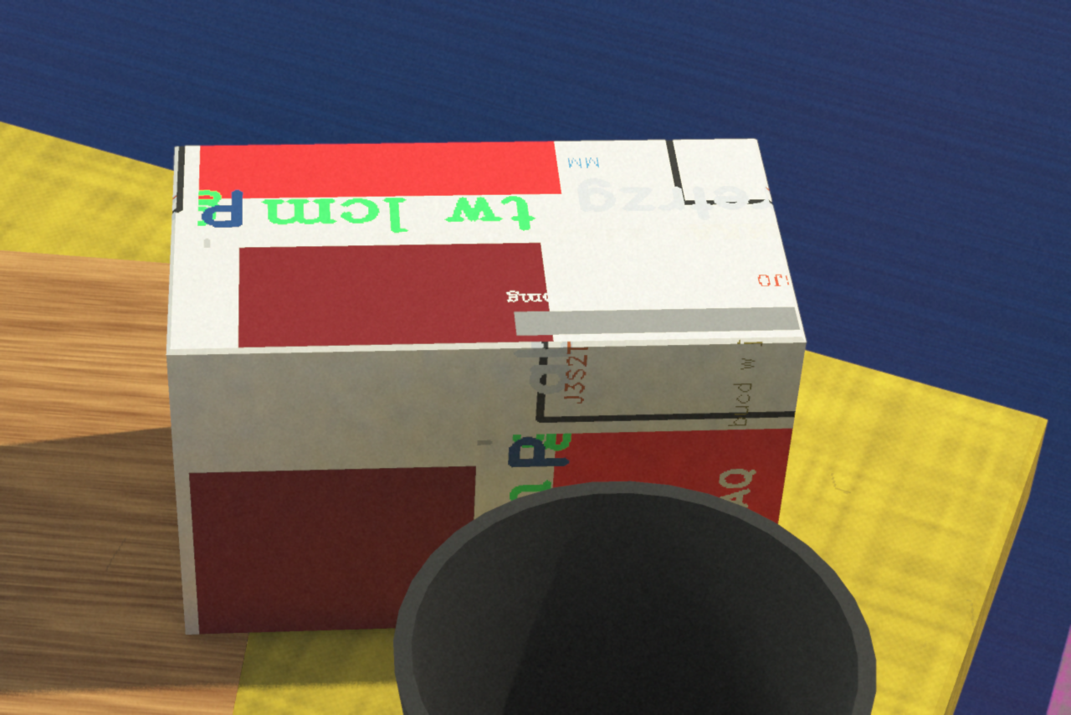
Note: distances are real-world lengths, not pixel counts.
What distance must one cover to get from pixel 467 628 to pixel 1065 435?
580 mm

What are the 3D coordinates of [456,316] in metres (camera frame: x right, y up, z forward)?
(-0.015, 0.008, 0.486)

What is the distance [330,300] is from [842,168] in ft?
1.582

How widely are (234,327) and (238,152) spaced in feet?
0.182

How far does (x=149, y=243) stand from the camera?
624 millimetres

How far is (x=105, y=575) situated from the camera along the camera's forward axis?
539 millimetres

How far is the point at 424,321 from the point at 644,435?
51 millimetres

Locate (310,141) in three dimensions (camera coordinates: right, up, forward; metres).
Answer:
(-0.092, 0.089, 1.031)

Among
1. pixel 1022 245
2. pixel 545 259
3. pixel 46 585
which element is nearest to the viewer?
pixel 545 259

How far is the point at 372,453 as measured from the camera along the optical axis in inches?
19.53

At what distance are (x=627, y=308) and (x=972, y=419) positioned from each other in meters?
0.133

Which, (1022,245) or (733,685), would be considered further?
(1022,245)

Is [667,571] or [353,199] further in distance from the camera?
[353,199]

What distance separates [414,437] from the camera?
494 mm

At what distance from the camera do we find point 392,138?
101.4 cm

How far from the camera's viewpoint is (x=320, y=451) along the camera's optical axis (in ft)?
1.623

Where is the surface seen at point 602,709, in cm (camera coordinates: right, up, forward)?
(1.3, -6.6, 47.1)

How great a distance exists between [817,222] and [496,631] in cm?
53.3

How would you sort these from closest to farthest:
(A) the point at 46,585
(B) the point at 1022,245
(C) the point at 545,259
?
(C) the point at 545,259, (A) the point at 46,585, (B) the point at 1022,245

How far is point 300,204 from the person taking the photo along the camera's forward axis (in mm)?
510

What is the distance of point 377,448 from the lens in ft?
1.625

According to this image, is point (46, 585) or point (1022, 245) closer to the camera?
point (46, 585)

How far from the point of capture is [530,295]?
1.613 feet
